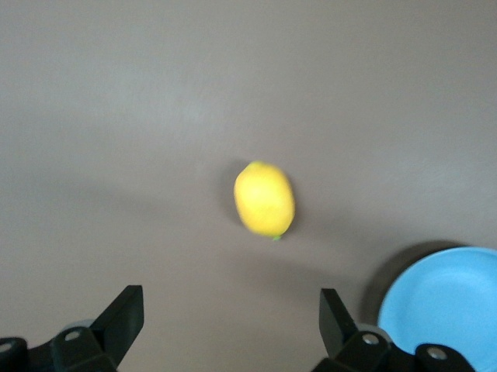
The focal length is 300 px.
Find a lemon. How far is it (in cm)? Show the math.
Position in the image: (264, 198)
Edges: (254, 232), (274, 165)
Apparent size = √((274 − 254)² + (232 − 165)²) = 70 px
True size ≈ 7.8 cm
Depth = focal length × true size ÷ apparent size = 300 × 7.8 ÷ 70 = 33.4 cm
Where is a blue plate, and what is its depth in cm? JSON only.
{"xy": [443, 302], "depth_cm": 36.7}
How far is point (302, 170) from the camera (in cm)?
36.9
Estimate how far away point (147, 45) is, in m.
0.363
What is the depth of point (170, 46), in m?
0.362
